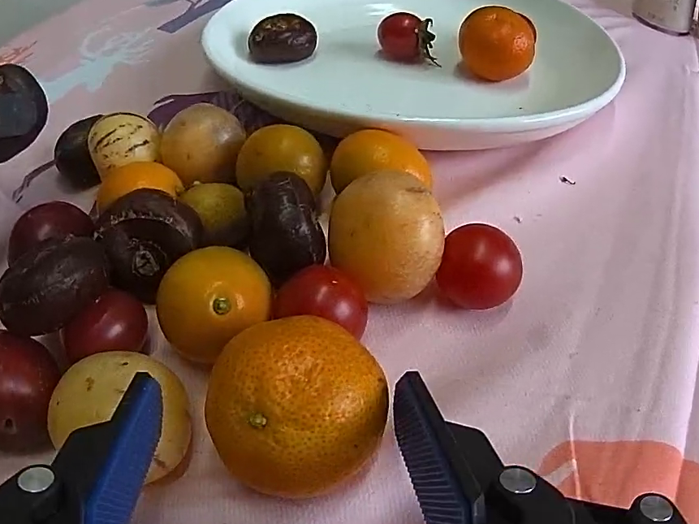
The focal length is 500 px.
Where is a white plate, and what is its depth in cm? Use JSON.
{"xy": [560, 93], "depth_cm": 23.9}
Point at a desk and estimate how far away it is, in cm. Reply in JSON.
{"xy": [641, 272], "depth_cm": 15.8}
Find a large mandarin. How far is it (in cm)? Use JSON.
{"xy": [296, 406], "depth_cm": 10.7}
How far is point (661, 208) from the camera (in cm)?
17.9
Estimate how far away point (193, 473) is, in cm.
13.3
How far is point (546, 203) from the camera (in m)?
0.20
